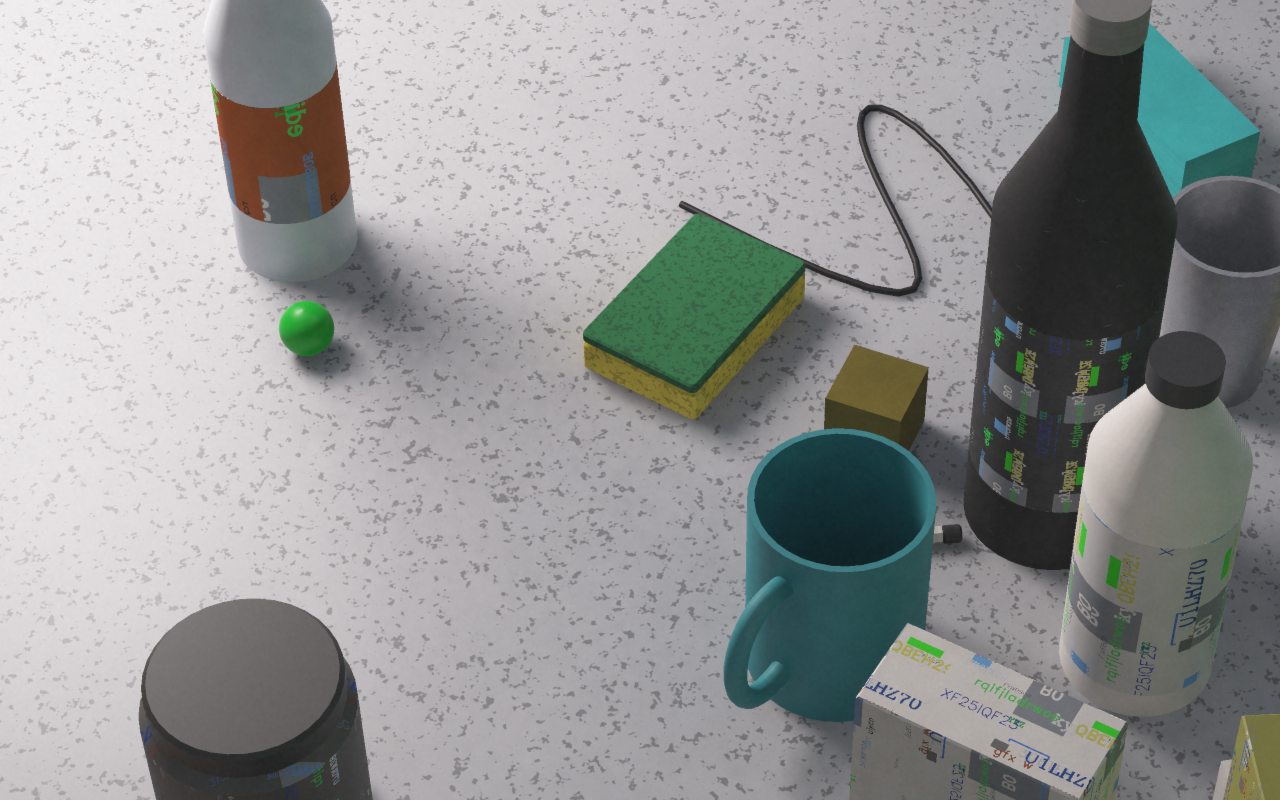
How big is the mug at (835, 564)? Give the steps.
Real size ~ 12.7 cm
Edge pixels: (814, 719), (854, 430)
Size in the image = sqrt((854 - 814)**2 + (719 - 430)**2) = 292 px
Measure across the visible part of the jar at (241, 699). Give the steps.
Real size ~ 8.6 cm
Edge pixels: (141, 699), (358, 699)
Size in the image = 358 - 141 = 217 px
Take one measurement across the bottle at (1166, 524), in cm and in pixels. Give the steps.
Real size ~ 6.5 cm
Edge pixels: (1079, 508), (1238, 538)
Size in the image = sqrt((1238 - 1079)**2 + (538 - 508)**2) = 162 px
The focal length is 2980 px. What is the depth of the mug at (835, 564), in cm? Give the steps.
Depth = focal length * real size / size in the image = 2980 * 12.7 / 292 = 129.6 cm
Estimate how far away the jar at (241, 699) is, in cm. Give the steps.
Depth = focal length * real size / size in the image = 2980 * 8.6 / 217 = 118.1 cm
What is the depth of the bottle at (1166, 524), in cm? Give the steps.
Depth = focal length * real size / size in the image = 2980 * 6.5 / 162 = 119.6 cm
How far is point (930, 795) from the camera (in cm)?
109.4
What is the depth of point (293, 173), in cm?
141.7
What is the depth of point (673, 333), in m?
1.41
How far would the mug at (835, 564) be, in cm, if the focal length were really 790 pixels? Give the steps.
Depth = focal length * real size / size in the image = 790 * 12.7 / 292 = 34.4 cm
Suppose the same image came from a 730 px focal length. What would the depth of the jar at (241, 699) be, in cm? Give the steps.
Depth = focal length * real size / size in the image = 730 * 8.6 / 217 = 28.9 cm
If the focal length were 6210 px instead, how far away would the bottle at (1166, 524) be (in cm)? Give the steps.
Depth = focal length * real size / size in the image = 6210 * 6.5 / 162 = 249.2 cm
